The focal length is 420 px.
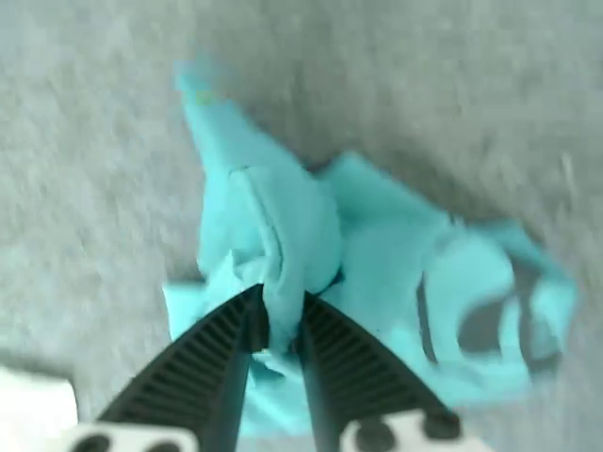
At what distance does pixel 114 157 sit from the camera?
23.1 cm

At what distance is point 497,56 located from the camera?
0.209 meters

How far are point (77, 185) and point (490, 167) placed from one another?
22.0cm

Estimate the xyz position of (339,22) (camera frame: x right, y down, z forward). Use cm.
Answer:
(2.0, -10.2, 21.2)

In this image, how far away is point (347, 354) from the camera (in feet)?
0.336

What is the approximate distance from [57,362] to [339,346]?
22.2 cm

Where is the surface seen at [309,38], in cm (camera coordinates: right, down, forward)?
(0.5, -9.5, 21.4)

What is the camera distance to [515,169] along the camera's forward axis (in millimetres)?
218

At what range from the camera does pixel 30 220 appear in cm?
24.0

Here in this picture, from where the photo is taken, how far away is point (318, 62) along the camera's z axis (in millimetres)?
216

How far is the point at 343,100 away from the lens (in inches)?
8.59

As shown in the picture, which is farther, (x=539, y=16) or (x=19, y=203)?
(x=19, y=203)

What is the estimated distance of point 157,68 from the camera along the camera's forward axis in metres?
0.221

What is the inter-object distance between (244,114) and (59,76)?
0.326ft

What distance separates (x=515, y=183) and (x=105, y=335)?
24.3 centimetres

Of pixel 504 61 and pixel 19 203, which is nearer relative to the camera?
pixel 504 61
